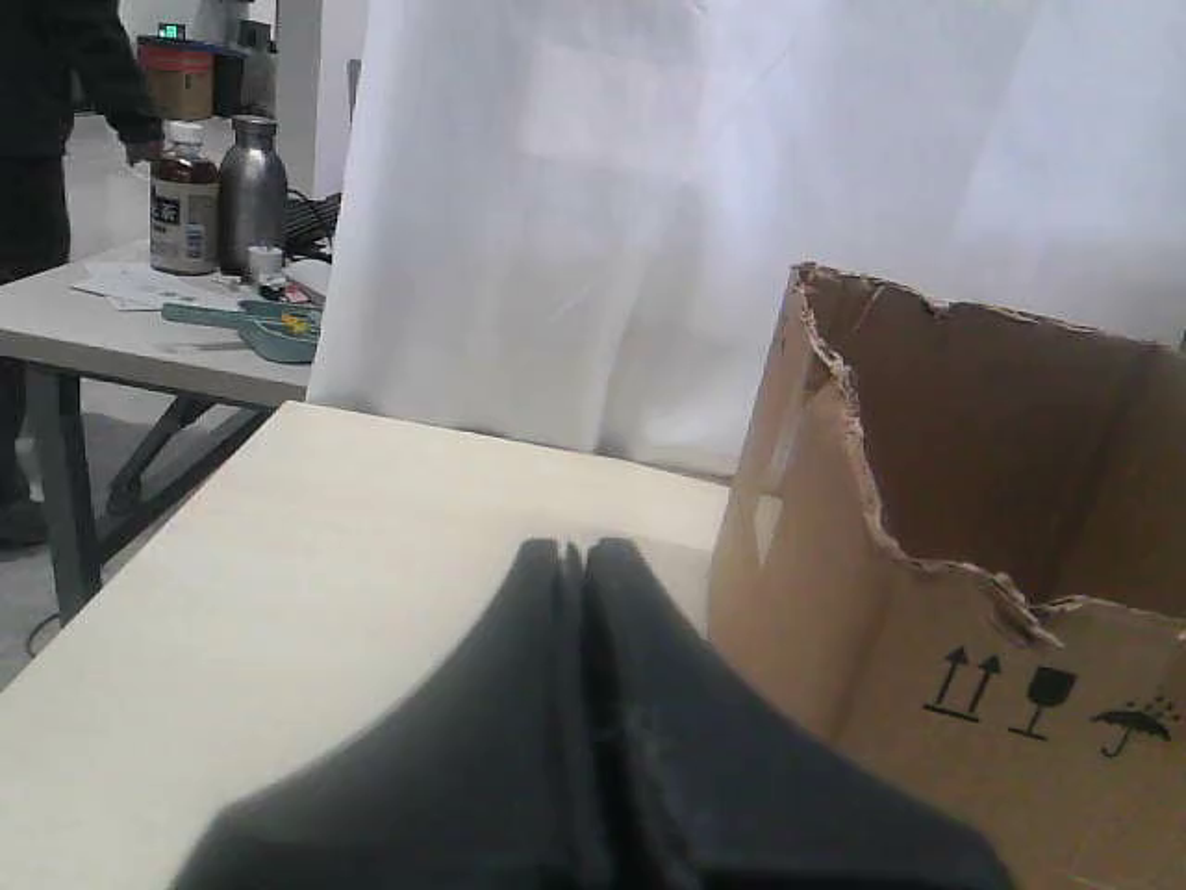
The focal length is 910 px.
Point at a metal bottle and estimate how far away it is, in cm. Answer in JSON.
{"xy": [252, 177], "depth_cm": 101.7}
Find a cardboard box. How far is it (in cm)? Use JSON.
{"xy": [949, 566], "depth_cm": 21.8}
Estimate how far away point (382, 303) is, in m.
0.686
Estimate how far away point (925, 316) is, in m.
0.521
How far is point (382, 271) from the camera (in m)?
0.675
